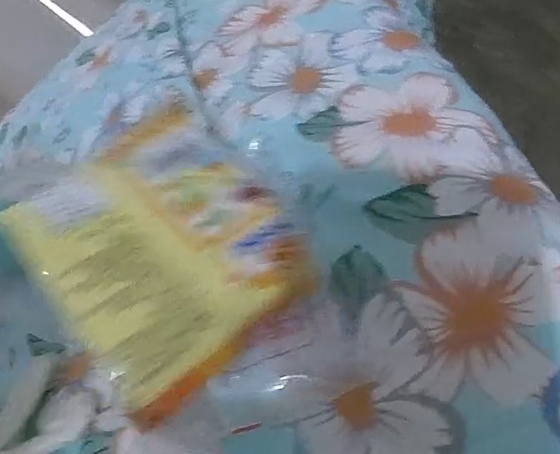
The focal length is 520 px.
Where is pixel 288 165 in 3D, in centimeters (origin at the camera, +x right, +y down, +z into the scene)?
(0.5, -2.8, 23.9)

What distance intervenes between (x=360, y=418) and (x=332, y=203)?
0.089 metres

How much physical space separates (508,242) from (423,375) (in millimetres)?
55

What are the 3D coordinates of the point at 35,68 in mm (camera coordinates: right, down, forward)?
(-515, -386, 1043)

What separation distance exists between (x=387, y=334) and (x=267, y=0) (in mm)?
243

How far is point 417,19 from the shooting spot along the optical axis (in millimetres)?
503

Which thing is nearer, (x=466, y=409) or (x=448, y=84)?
(x=466, y=409)

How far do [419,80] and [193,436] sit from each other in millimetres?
182

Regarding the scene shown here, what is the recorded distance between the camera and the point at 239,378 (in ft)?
0.609

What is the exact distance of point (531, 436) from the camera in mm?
132

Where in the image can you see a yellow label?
(151,269)

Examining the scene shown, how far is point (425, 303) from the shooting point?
173 millimetres

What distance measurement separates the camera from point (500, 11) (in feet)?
2.907

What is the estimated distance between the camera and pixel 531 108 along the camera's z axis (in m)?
0.760

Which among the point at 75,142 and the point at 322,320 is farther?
the point at 75,142

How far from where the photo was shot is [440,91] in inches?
8.64

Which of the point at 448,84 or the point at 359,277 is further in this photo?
the point at 448,84

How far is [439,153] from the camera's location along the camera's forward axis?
20.1 cm
